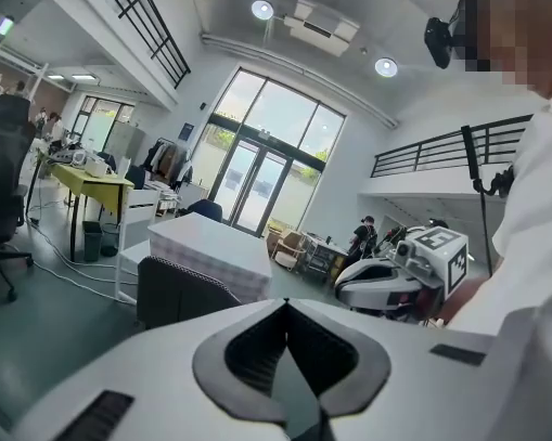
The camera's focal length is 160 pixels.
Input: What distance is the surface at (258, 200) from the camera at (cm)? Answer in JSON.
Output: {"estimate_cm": 446.1}
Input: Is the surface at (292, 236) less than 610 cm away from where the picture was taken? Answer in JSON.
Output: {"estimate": true}
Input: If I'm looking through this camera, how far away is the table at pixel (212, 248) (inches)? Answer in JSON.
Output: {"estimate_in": 34.1}
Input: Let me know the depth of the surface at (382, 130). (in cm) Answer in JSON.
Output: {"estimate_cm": 426.9}
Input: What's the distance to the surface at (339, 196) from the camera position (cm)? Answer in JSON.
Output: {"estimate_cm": 443.8}
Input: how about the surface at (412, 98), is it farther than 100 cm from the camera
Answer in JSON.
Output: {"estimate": true}
